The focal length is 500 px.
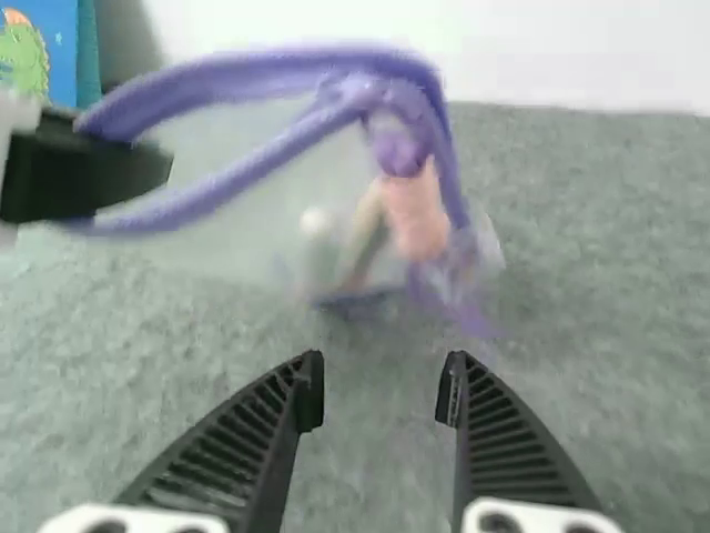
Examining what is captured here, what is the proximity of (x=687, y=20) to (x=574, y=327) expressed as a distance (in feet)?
0.929

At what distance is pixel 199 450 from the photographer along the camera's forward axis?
9.3cm

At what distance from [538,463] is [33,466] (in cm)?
31.0

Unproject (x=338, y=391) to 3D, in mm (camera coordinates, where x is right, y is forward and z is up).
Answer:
(-17, 299, -74)

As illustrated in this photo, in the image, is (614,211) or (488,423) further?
(614,211)

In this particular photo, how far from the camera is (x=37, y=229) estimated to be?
43.8cm

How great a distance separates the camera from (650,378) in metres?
0.284

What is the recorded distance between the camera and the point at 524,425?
0.318 feet

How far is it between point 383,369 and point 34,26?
0.493 meters

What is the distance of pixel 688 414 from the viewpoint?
0.267m

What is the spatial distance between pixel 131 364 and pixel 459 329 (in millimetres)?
215

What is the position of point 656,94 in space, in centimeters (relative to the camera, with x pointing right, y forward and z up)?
(25.9, 44.9, 15.4)

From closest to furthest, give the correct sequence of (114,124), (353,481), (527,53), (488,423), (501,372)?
(488,423) < (114,124) < (353,481) < (501,372) < (527,53)

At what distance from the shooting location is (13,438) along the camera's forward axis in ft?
0.988

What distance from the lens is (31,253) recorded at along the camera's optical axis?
0.417 m

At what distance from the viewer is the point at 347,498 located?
10.12 inches

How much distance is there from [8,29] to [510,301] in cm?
55.8

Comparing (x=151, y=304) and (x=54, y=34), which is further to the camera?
(x=54, y=34)

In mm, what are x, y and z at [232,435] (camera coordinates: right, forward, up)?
(-26, 96, -32)

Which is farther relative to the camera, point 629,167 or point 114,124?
point 629,167

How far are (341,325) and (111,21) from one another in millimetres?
477

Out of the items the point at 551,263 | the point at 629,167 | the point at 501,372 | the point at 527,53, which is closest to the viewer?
the point at 501,372

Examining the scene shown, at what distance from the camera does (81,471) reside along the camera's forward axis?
0.926ft
